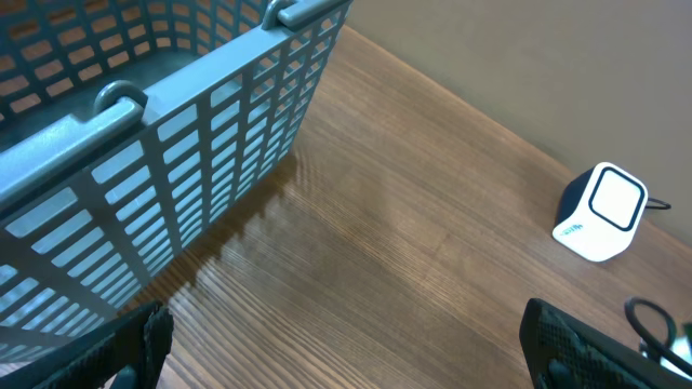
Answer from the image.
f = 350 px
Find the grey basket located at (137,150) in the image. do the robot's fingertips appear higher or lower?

Lower.

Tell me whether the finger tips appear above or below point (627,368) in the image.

Above.

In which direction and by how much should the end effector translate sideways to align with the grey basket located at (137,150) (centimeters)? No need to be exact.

Left by 10 cm.

